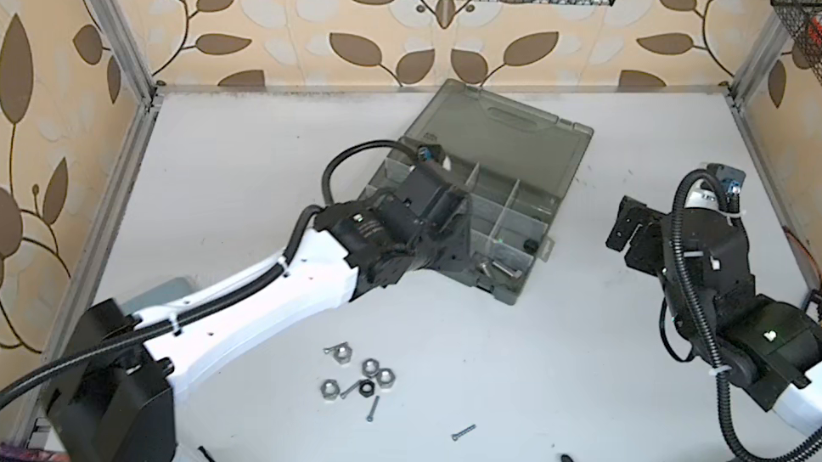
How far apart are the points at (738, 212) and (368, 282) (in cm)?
37.4
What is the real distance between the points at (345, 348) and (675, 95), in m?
0.798
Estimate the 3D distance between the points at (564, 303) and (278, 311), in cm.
56.7
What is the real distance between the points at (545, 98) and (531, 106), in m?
0.038
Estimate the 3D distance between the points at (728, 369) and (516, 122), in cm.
69.0
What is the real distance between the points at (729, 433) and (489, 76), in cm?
83.5
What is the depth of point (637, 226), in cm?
70.0
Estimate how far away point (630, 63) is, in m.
1.215
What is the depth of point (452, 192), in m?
0.618
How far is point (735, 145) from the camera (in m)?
1.153
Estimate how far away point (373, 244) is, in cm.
56.3
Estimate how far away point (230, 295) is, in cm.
48.2
